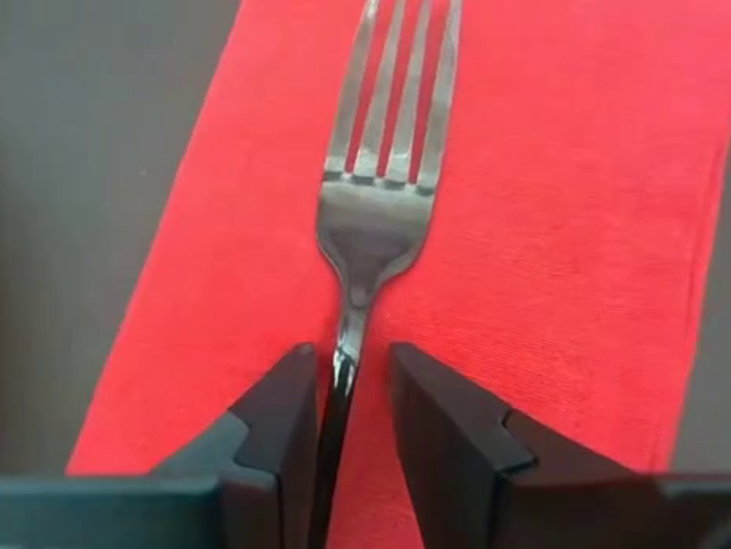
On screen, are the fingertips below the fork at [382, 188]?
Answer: Yes.
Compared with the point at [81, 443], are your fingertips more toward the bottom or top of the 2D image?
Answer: The fingertips are nearer the top of the 2D image than the point at [81, 443].
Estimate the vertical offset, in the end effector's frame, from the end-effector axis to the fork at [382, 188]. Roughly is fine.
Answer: Shift 4 cm up.
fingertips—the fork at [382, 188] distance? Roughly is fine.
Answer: 4 cm, roughly.
